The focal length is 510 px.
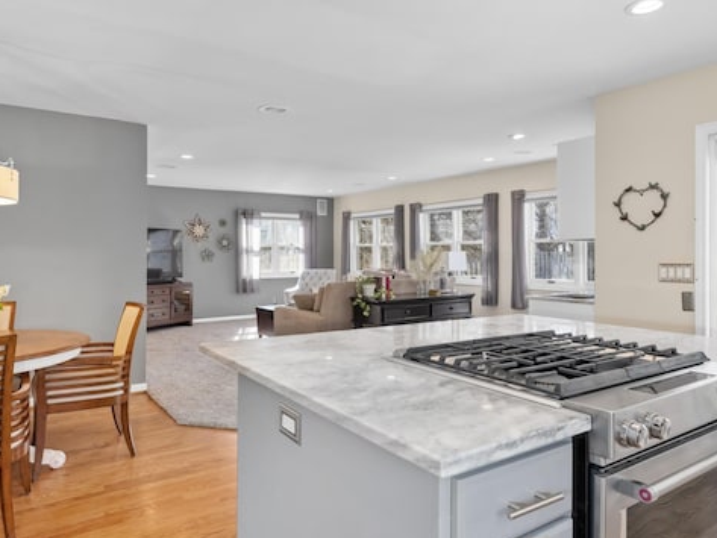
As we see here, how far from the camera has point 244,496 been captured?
1673 mm

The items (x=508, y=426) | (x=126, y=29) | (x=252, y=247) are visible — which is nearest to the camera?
(x=508, y=426)

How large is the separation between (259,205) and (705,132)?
25.4ft

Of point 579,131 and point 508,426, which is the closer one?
point 508,426

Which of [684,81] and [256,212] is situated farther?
[256,212]

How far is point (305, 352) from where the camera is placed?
5.78 feet

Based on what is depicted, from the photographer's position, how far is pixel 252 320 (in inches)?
371

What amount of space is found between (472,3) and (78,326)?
151 inches

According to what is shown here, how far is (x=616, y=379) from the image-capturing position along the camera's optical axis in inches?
52.0

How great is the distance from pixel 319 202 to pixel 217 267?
257 cm

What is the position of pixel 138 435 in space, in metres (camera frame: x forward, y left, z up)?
(3.47, 1.53, -1.16)

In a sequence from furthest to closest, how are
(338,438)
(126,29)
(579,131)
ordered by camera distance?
1. (579,131)
2. (126,29)
3. (338,438)

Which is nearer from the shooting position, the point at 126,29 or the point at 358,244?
the point at 126,29

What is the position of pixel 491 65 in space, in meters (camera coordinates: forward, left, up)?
(3.21, -0.83, 1.27)

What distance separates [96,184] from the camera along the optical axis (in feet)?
14.0

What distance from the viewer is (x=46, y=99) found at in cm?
370

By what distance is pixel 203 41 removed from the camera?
2.76m

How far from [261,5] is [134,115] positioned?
7.64 ft

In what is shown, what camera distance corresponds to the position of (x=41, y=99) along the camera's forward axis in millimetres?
3703

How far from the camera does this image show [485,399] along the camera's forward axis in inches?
48.1

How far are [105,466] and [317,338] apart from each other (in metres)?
1.87

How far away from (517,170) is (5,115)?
19.2 ft

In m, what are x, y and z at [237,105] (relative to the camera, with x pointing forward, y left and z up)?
(3.97, 0.97, 1.30)
